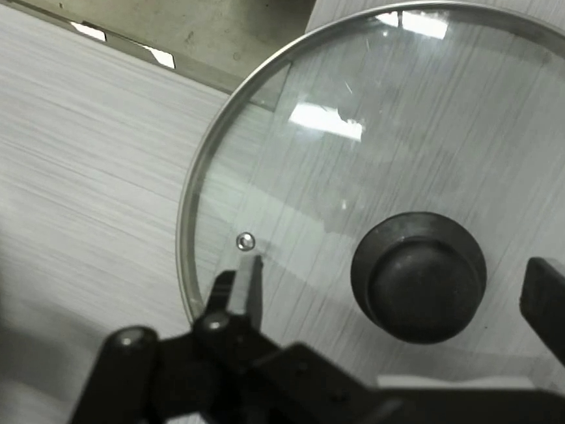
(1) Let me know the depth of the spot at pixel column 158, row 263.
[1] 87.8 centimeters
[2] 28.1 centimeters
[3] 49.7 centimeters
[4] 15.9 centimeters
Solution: 2
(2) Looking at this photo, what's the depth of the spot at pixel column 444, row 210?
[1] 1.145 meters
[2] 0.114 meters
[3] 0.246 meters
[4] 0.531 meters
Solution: 3
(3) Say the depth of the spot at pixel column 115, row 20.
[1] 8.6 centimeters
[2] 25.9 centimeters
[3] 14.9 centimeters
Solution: 2
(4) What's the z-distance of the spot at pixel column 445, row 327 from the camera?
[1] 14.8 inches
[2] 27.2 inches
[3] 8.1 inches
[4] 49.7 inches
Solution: 3
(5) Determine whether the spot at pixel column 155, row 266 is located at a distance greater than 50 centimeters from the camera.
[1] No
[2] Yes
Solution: 1
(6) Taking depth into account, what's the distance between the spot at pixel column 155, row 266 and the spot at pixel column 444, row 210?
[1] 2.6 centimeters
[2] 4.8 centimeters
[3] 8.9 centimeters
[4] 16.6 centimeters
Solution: 4
